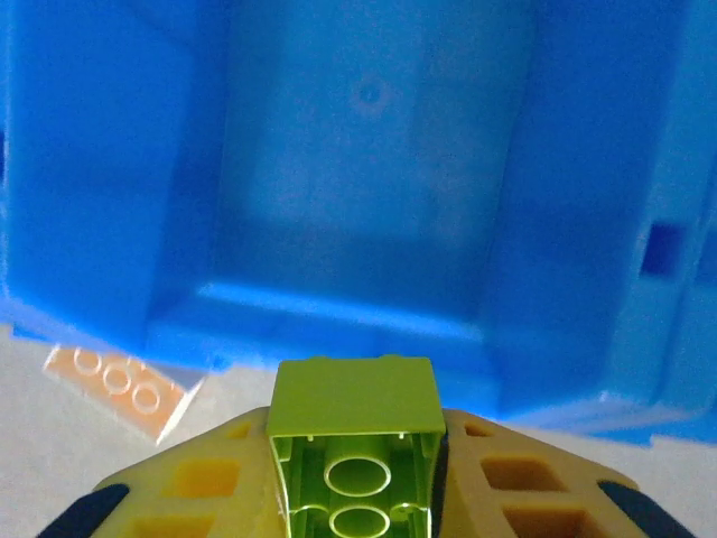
Input: Camera-to-lime green brick seen at (357, 430) range? Answer in a sentence.
Output: The lime green brick seen at (357, 430) sits 73 mm from the camera.
Input: Between the spot at (435, 80) and the spot at (607, 144), which is further from where the shot was taken? Answer in a sentence.
Output: Of the spot at (607, 144) and the spot at (435, 80), the one sitting further away is the spot at (435, 80).
Input: How far back from the lens is the spot at (685, 428)? Answer in a sentence.
Output: From the look of it, the spot at (685, 428) is 144 mm from the camera.
Input: Which of these two is further from the camera: the spot at (58, 122), the spot at (303, 253)? Answer in a sentence.
Output: Measured from the camera, the farther of the spot at (58, 122) and the spot at (303, 253) is the spot at (303, 253).
Input: For the log: distance between the spot at (58, 122) and the lime green brick seen at (357, 430)? Answer in a sentence.
Output: Taking depth into account, the spot at (58, 122) and the lime green brick seen at (357, 430) are 101 mm apart.
Input: The spot at (280, 72) — depth? Answer in a sentence.
Output: The distance between the lens and the spot at (280, 72) is 191 mm.
Input: How far from the camera would you say the spot at (429, 25) is? Tell me briefly.
Output: The spot at (429, 25) sits 184 mm from the camera.
Input: The spot at (607, 144) and the spot at (303, 253): distance? Answer in a sentence.
Output: The distance separating the spot at (607, 144) and the spot at (303, 253) is roughly 128 mm.
